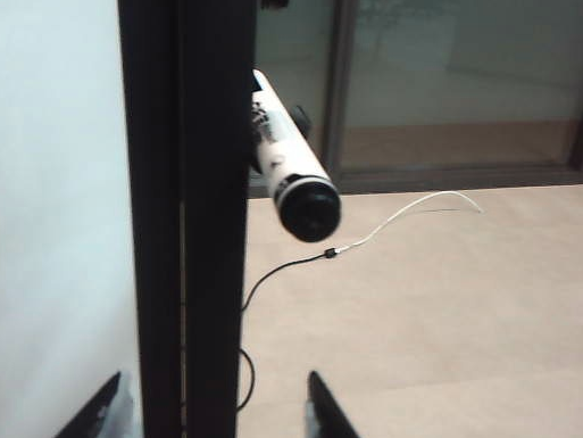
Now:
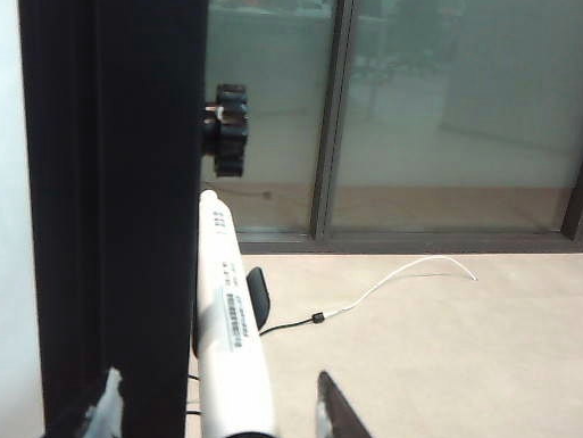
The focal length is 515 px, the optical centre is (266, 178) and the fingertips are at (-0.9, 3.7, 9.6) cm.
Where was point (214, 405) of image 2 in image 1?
[278, 166]
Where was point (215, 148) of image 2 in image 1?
out of view
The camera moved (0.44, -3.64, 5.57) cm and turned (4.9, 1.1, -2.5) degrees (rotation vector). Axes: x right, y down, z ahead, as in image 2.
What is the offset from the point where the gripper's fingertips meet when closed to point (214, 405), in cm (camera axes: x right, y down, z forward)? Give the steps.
In image 1: (278, 166)
Lens distortion: small
With the camera's turn undone = (278, 166) rotated by (-4.9, -1.1, 2.5) degrees = (268, 210)
Parallax in y = 210 - 405 = -195 px
Pixels from centre = 210 - 178 = 32 px
Depth = (focal length * move down - pixels from centre * move ahead) / parallax = (515 * (-3.64) - 32 * 5.57) / (-195) = (-1874.6 - 178.24) / (-195) = -2052.84 / (-195) = 10.5 cm
Right of the camera = (x - centre x) * depth / focal length = (214 - 266) * 10.5 / 515 = -1.1 cm
Down from the camera = (y - centre y) * depth / focal length = (405 - 178) * 10.5 / 515 = 4.6 cm
Offset = (right, down, depth) - fingertips = (-1.1, 4.6, 10.5) - (-0.9, 3.7, 9.6) = (-0.2, 0.9, 0.9) cm
Between the fingers? maybe
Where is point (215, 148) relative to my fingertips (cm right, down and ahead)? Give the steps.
In image 1: out of view, so can't triangulate
Depth ≈ 11.8 cm
Right of the camera = (x - centre x) * depth / focal length = (215 - 266) * 11.8 / 515 = -1.2 cm
Down from the camera = (y - centre y) * depth / focal length = (148 - 178) * 11.8 / 515 = -0.7 cm
Offset = (right, down, depth) - fingertips = (-1.2, -0.7, 11.8) - (-0.9, 3.7, 9.6) = (-0.3, -4.4, 2.2) cm
Between the fingers? no
